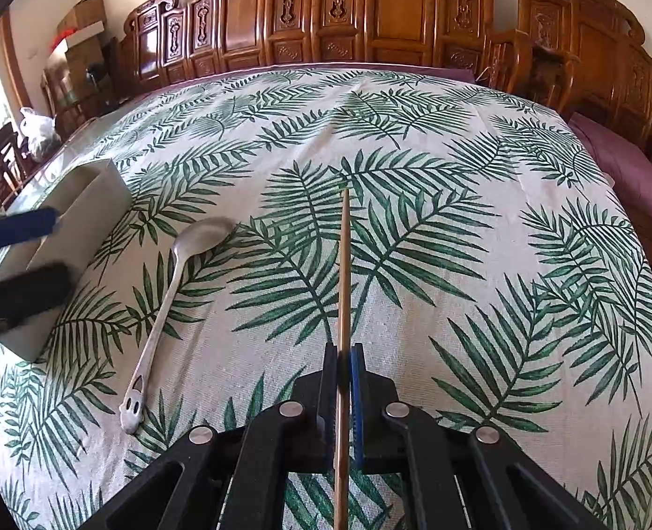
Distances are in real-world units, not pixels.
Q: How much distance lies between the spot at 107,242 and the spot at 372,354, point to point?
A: 25.5 cm
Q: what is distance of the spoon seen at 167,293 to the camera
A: 17.0 cm
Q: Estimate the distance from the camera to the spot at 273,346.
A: 14.3 cm
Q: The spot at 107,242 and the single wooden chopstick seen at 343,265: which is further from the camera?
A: The spot at 107,242
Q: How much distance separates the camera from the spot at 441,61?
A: 82.5 cm
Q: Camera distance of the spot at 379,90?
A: 36.5 cm
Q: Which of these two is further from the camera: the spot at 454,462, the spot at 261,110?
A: The spot at 261,110
